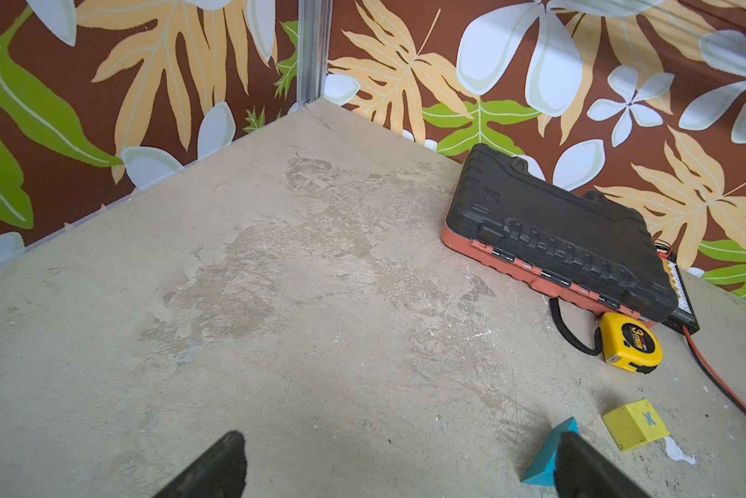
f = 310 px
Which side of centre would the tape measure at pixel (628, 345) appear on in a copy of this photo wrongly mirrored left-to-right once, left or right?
Left
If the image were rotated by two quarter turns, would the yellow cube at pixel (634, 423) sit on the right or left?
Left
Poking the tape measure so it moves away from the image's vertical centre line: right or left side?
Left
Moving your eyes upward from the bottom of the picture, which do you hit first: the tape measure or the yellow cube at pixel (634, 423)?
The yellow cube
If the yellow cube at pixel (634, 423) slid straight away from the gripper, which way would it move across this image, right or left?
Right
